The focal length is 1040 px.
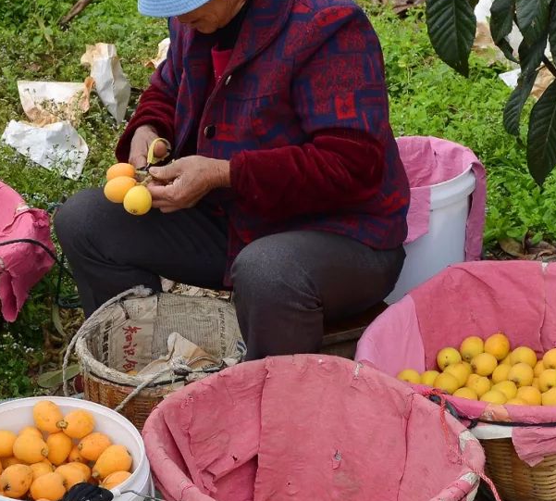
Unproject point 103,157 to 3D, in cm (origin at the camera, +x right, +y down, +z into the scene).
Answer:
(-71, -38, 421)

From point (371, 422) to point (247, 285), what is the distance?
1.48ft

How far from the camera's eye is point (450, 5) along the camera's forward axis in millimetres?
3114

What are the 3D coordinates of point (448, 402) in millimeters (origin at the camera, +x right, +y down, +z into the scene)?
(388, 348, 2393)

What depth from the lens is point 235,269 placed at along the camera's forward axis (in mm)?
2632

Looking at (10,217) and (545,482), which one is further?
(10,217)

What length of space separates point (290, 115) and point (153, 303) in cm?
71

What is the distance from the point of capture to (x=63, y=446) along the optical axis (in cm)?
224

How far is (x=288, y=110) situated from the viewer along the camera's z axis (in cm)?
267

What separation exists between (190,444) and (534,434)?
31.0 inches

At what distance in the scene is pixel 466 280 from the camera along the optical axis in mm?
3087

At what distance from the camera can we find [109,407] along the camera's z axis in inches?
102

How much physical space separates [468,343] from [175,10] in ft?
4.24

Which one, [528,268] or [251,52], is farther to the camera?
[528,268]

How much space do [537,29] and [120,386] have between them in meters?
1.42

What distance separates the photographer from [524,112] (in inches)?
165

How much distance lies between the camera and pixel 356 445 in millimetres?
2562

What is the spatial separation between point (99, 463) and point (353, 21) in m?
1.24

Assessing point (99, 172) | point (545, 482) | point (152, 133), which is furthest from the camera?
point (99, 172)

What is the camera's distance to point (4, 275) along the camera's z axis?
2.95 m

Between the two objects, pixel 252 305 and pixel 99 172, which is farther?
pixel 99 172

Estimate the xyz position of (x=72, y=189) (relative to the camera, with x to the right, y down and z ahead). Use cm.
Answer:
(-79, -24, 394)

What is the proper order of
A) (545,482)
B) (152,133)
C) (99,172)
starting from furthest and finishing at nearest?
(99,172)
(152,133)
(545,482)
